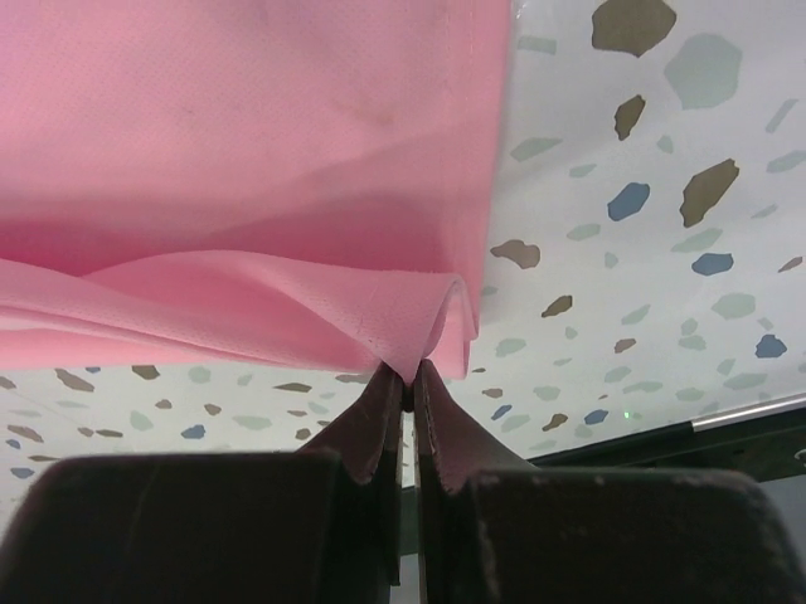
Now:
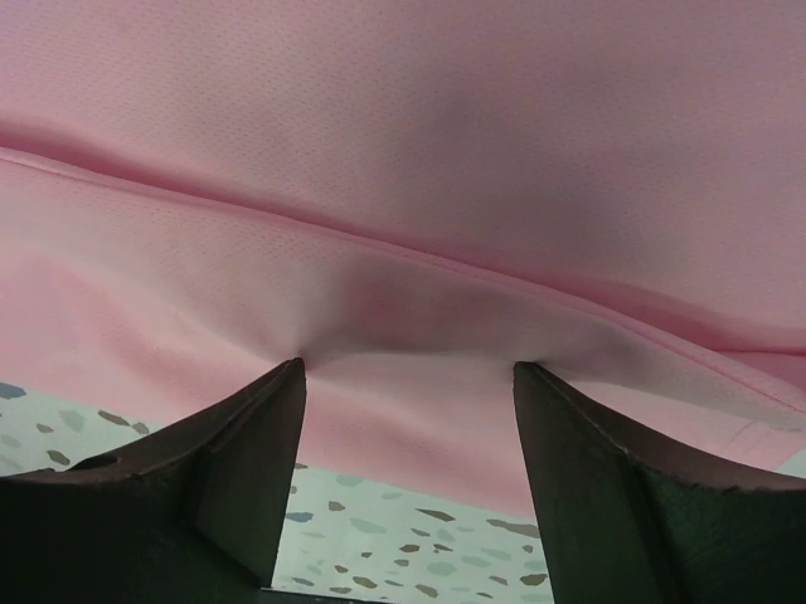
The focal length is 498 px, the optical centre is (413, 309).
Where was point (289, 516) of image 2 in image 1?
[185, 436]
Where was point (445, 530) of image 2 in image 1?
[313, 402]
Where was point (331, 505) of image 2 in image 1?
[208, 408]
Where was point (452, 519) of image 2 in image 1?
[309, 387]
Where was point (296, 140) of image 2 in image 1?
out of view
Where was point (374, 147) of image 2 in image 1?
out of view
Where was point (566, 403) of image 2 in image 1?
on the gripper
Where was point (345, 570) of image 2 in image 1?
hidden
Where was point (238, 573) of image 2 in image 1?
on the gripper
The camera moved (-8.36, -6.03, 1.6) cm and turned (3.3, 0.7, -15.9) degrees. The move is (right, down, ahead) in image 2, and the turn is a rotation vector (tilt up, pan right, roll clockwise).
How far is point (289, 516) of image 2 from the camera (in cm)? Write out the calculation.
Match in image 1: (185, 436)
Lens distortion: small
Without the rotation = (185, 436) rotated by (-3.3, -0.7, 15.9) degrees = (144, 398)
Shift in x = 144 - 289 = -145 px
Pixels from centre = 144 - 413 = -269 px
Depth = (focal length × move right - pixels from centre × move ahead) / shift = (498 × (-8.36) - (-269) × 1.6) / (-145) = (-4163.28 - (-430.4)) / (-145) = -3732.88 / (-145) = 25.7 cm
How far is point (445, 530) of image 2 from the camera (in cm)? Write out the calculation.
Match in image 1: (313, 402)
Lens distortion: small
Without the rotation = (313, 402) rotated by (-3.3, -0.7, 15.9) degrees = (280, 400)
Shift in x = 280 - 445 = -165 px
Pixels from centre = 280 - 413 = -133 px
Depth = (focal length × move right - pixels from centre × move ahead) / shift = (498 × (-8.36) - (-133) × 1.6) / (-165) = (-4163.28 - (-212.8)) / (-165) = -3950.48 / (-165) = 23.9 cm
